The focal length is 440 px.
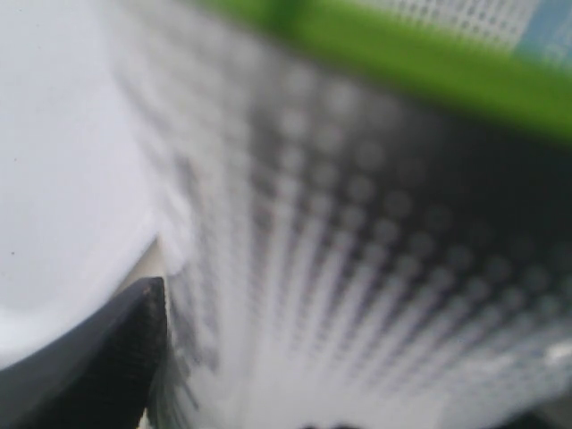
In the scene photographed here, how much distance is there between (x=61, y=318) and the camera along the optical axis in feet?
0.503

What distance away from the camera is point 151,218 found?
0.172 meters

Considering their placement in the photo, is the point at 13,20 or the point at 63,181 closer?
the point at 63,181

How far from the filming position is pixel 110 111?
19.1cm

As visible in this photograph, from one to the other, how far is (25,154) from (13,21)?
2.91 inches

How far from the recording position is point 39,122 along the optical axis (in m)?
0.187

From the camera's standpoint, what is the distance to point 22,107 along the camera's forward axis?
0.621ft

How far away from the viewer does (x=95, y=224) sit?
0.555 feet

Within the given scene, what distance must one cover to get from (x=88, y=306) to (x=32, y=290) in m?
0.021

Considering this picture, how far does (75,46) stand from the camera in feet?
0.669

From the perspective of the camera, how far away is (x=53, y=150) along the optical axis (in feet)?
0.596

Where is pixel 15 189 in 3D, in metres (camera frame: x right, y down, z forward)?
(-0.105, -0.002, 0.174)

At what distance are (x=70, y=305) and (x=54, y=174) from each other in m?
0.054

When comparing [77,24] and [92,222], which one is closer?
[92,222]

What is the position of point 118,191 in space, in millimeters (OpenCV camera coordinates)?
(-66, -1, 175)

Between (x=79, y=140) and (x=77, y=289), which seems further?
(x=79, y=140)

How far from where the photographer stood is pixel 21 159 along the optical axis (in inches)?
7.06

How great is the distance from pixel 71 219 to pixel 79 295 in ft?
0.100

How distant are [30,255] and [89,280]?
0.081 ft

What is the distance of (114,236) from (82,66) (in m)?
0.084

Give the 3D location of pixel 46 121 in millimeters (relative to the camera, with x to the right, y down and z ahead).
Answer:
(-100, -31, 187)
